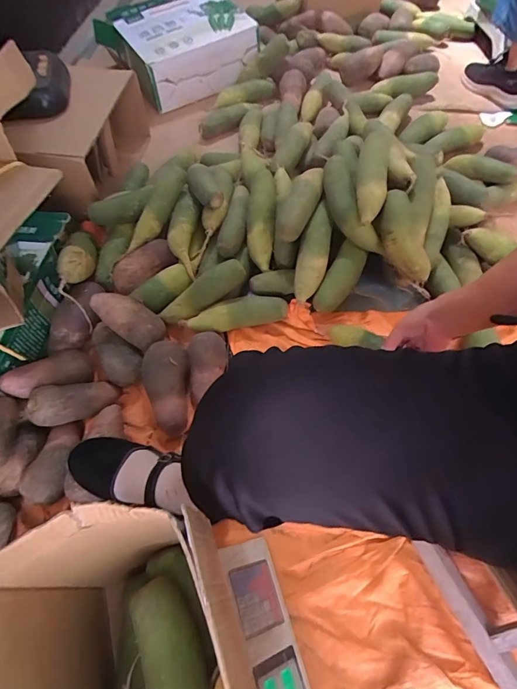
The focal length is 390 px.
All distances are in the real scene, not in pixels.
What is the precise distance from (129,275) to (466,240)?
0.700 m

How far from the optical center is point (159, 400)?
0.642 meters

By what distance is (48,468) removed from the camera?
601 millimetres

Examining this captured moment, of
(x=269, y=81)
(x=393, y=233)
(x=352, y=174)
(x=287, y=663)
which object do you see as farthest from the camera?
(x=269, y=81)

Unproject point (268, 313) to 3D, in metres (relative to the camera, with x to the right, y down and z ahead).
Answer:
(0.019, -0.062, 0.783)

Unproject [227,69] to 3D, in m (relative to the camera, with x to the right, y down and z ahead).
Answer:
(-0.094, -0.846, 1.207)

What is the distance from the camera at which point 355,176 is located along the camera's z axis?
2.559ft

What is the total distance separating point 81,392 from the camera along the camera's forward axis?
25.50 inches

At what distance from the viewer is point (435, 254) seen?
79.3 cm

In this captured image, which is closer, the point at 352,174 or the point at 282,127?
the point at 352,174

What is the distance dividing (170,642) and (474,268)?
0.793 m

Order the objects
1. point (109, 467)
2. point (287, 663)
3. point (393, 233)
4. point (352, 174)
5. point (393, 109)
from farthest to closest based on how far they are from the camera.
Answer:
point (393, 109) → point (352, 174) → point (393, 233) → point (109, 467) → point (287, 663)

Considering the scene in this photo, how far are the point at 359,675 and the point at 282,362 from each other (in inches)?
19.28

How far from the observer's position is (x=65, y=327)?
736 mm

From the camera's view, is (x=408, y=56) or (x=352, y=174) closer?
(x=352, y=174)

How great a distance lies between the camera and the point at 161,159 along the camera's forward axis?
1.205 m

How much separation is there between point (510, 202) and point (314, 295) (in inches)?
22.99

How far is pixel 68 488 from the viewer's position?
58.0 cm

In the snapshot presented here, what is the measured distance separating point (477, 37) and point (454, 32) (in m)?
0.082

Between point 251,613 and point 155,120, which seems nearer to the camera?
point 251,613

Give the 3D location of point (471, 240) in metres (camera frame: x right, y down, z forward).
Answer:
(0.439, -0.214, 0.807)

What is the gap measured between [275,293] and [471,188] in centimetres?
47.2

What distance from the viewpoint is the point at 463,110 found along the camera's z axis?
3.787ft
